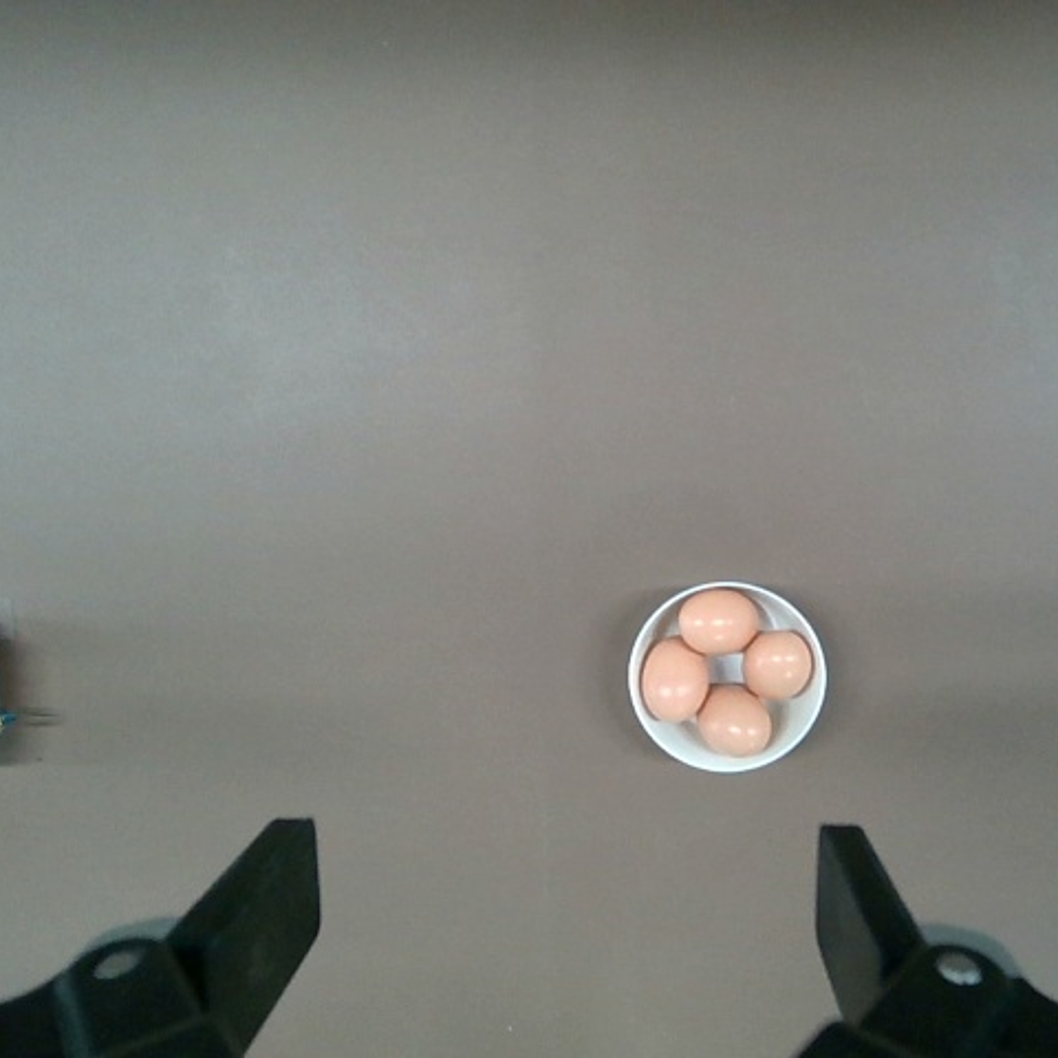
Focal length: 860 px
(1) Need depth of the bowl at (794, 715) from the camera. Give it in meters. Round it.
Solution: 0.53 m
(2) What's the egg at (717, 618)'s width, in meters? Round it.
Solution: 0.05 m
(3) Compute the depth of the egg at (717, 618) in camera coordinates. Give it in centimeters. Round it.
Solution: 51 cm
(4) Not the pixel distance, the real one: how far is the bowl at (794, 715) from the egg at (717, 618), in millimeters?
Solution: 80 mm
